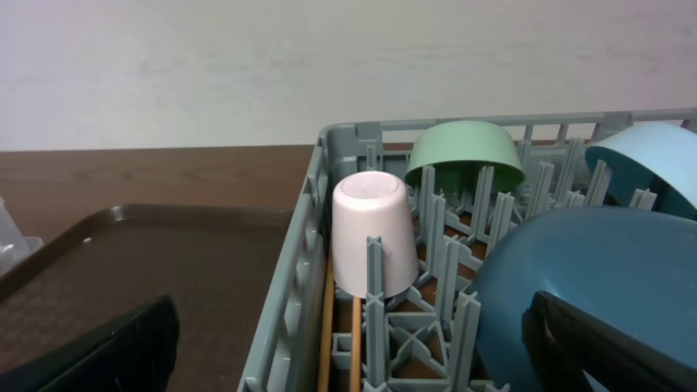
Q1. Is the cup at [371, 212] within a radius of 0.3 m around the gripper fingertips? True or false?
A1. true

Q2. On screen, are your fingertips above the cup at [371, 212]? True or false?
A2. false

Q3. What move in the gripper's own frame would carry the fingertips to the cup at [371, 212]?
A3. right by 0.018 m, down by 0.046 m, forward by 0.153 m

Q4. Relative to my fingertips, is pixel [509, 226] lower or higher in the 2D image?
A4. higher

